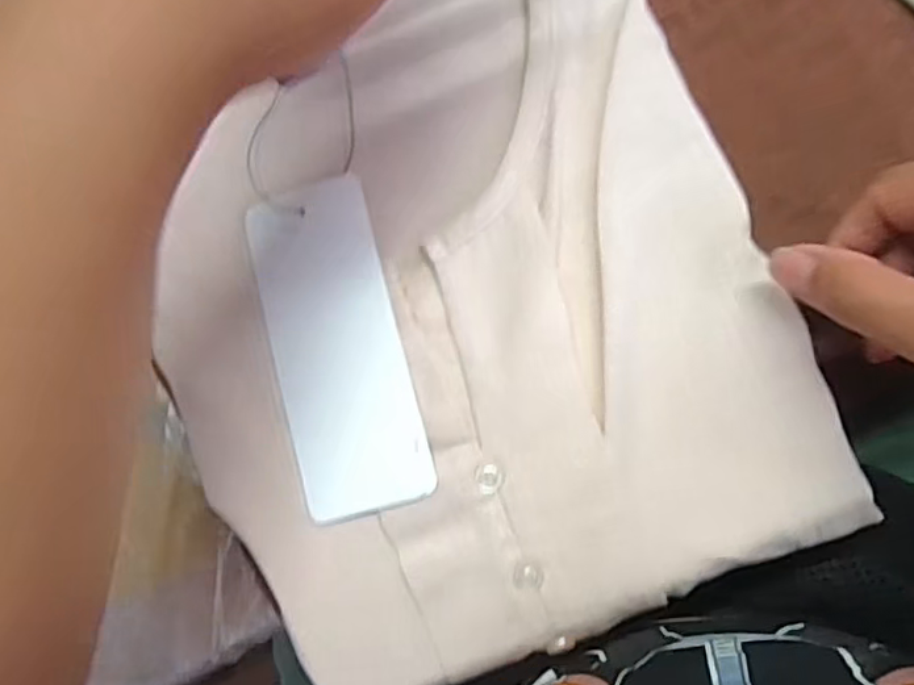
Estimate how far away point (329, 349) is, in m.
0.266
